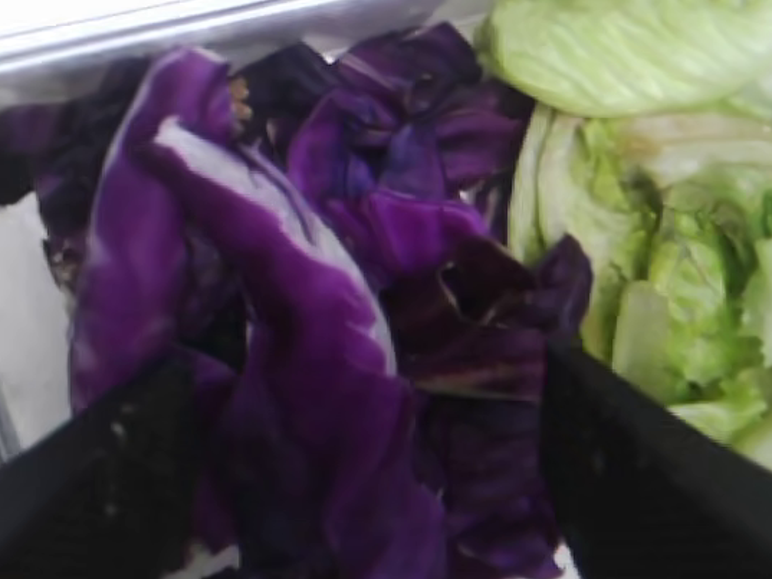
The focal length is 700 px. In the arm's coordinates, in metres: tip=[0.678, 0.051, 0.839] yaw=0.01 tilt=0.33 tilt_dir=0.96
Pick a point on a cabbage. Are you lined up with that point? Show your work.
Cabbage: at (659, 29)
Spot straight below the gripper: (362, 385)
Gap right in the picture ≈ 0.063 m
Gap up in the picture ≈ 0.066 m
Picture right, in the arm's axes = (cos(yaw), sin(yaw)) = (cos(0.01), sin(0.01)) = (1.000, 0.010)
Picture up, in the arm's axes = (-sin(yaw), cos(yaw)) = (-0.010, 1.000)
Move = gap right × picture right + gap up × picture up = 0.063 × (1.000, 0.010) + 0.066 × (-0.010, 1.000) = (0.062, 0.067) m
Goal = tip + move = (0.678, 0.051) + (0.062, 0.067) = (0.740, 0.118) m
Length of the move = √(0.062² + 0.067²) = 0.091 m
Lined up (within 0.02 m)? 0.091 ≥ 0.02, so no
